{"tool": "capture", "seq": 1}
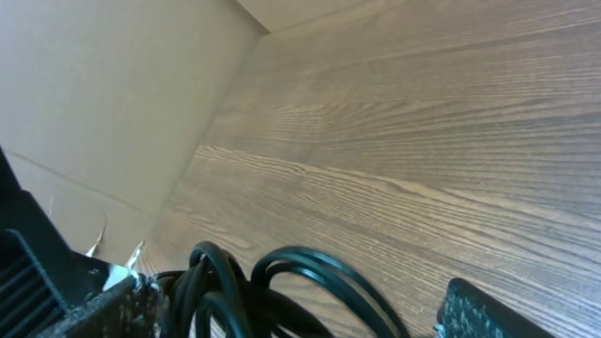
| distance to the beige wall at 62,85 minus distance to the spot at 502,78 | 43.3 cm. |
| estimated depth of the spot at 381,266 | 42.2 cm. |
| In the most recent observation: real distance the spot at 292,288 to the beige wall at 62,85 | 74.8 cm. |
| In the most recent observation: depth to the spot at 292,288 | 51.0 cm. |
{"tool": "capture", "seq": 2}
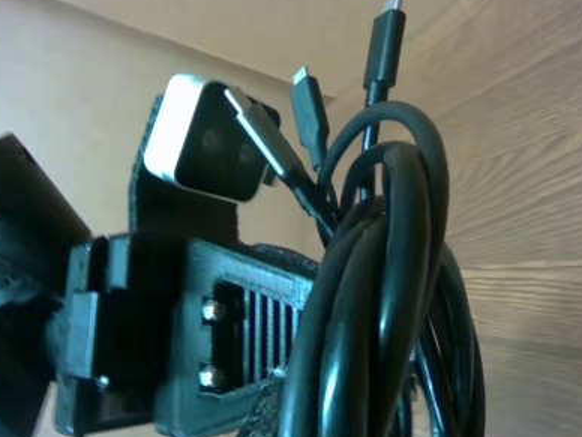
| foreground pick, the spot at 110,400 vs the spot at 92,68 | The spot at 110,400. |
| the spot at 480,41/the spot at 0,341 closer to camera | The spot at 0,341. |
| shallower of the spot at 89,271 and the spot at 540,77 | The spot at 89,271. |
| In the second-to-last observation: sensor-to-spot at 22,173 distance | 84.1 cm. |
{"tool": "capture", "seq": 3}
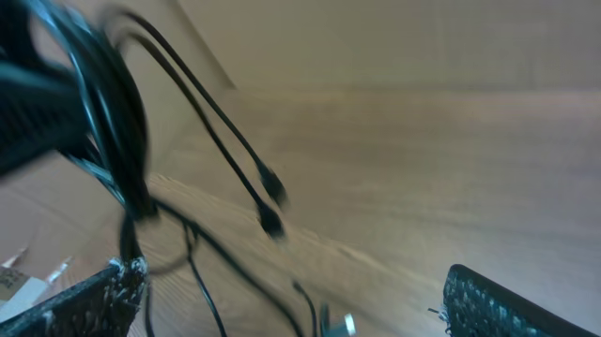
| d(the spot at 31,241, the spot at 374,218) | 82.5 cm. |
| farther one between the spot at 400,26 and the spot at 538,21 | The spot at 400,26. |
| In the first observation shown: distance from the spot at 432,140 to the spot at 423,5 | 28.5 cm. |
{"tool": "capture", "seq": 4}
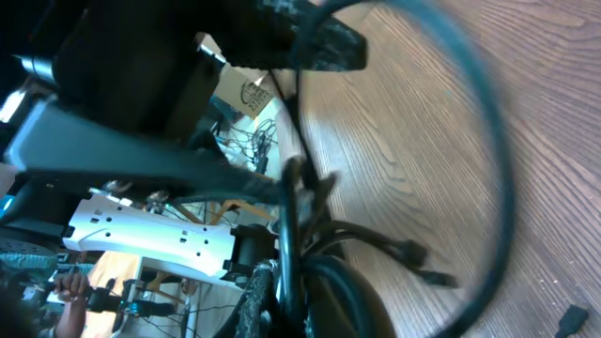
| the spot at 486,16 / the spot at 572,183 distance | 32.0 cm. |
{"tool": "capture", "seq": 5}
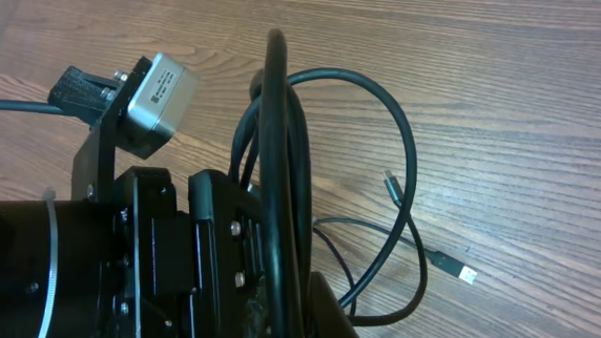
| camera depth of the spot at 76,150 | 52.9 cm. |
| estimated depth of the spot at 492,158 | 32.9 cm. |
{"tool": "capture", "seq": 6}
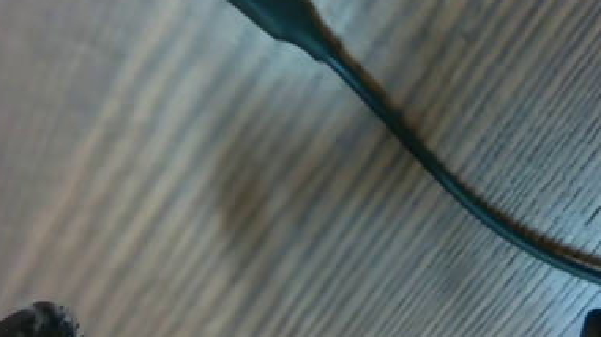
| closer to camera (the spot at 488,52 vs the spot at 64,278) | The spot at 488,52. |
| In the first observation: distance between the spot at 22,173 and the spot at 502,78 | 98.4 cm. |
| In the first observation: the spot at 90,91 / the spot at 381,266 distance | 82.9 cm. |
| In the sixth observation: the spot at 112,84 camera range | 15.8 cm. |
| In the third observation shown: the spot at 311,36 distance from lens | 68.5 cm. |
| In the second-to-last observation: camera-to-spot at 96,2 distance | 58.8 cm. |
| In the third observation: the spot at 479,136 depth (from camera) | 49.2 cm. |
